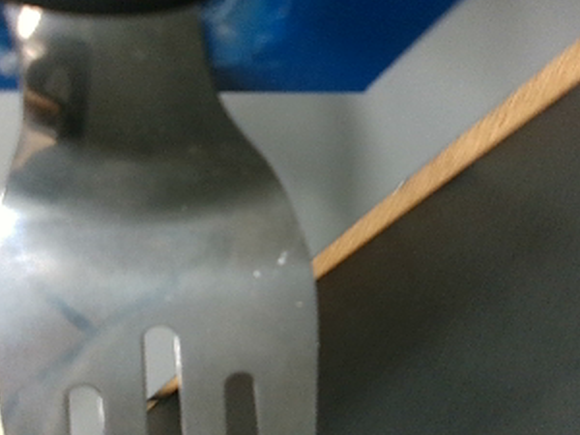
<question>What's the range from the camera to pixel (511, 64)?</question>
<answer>137mm</answer>
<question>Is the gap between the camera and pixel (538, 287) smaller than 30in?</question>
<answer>yep</answer>
